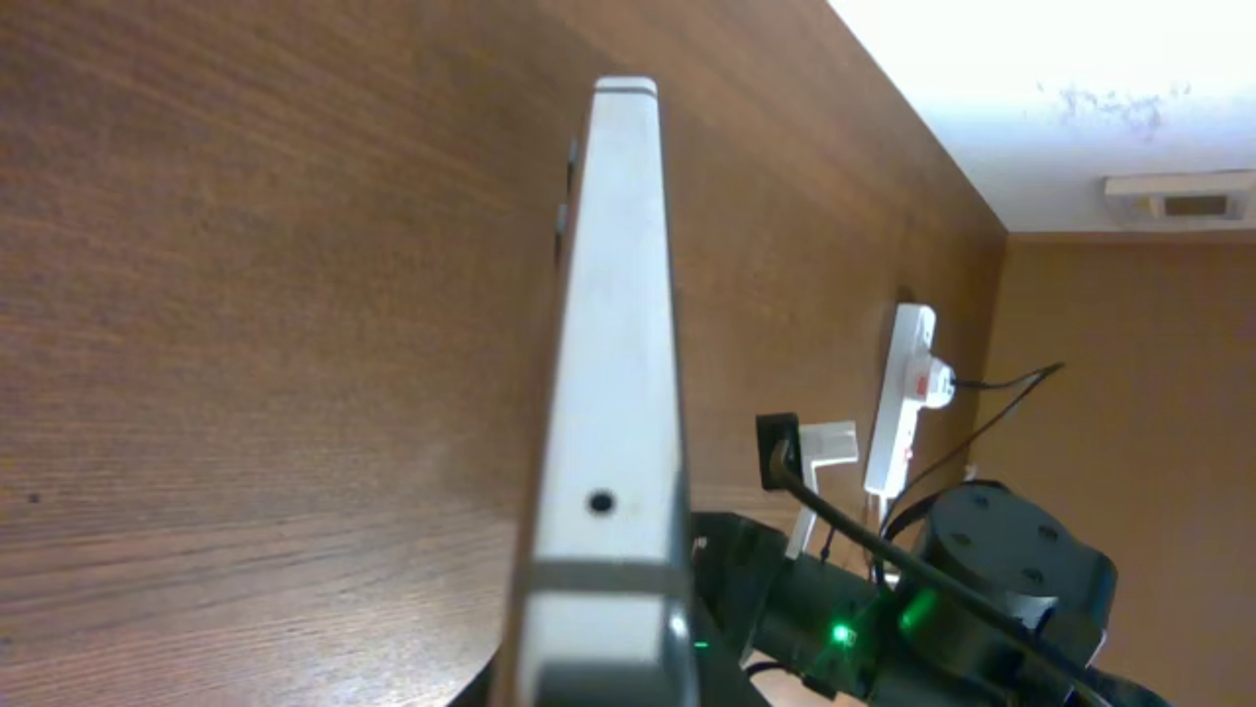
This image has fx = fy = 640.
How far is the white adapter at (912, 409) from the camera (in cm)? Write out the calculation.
Physical span ≈ 20.5 cm
Opposite edges: (896, 496), (932, 311)
Span in the image = √((932 − 896)² + (496 − 311)²) = 188 px
Distance from the camera = focal length × physical span ÷ span in the image = 640 × 20.5 ÷ 188 = 69.8 cm
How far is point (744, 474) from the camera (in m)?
0.495
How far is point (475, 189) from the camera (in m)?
0.291
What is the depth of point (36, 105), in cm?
18.3
